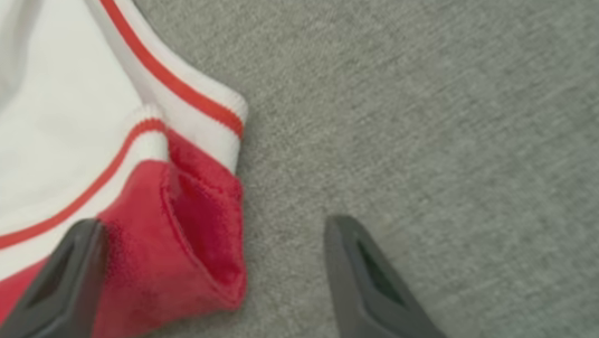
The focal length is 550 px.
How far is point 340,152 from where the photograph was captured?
0.118 metres

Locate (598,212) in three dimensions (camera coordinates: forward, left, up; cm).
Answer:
(10.3, -5.0, -0.7)

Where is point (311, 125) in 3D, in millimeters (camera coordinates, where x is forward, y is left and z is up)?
(122, -2, 9)

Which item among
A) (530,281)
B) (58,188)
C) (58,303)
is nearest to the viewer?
(58,303)

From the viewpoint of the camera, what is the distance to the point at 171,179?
106 millimetres

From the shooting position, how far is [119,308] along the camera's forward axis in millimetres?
107

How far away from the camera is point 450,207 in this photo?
0.357 feet

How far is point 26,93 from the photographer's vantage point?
136mm

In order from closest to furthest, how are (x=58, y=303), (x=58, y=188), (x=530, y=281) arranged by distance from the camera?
(x=58, y=303)
(x=530, y=281)
(x=58, y=188)

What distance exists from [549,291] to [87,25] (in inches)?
4.63

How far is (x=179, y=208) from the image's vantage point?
0.368 feet

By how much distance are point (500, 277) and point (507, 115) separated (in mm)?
30

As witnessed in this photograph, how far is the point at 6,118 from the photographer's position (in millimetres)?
134

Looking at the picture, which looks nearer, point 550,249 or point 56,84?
point 550,249

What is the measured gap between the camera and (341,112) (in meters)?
0.122

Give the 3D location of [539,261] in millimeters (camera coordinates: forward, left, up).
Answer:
(103, -40, -16)

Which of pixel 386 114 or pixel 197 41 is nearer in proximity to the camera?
pixel 386 114

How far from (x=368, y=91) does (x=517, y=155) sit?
0.031 m

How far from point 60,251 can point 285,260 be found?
0.147 ft

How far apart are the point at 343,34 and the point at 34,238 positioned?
85 mm

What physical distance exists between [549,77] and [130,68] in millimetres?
91

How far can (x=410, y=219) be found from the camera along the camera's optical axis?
0.110 metres
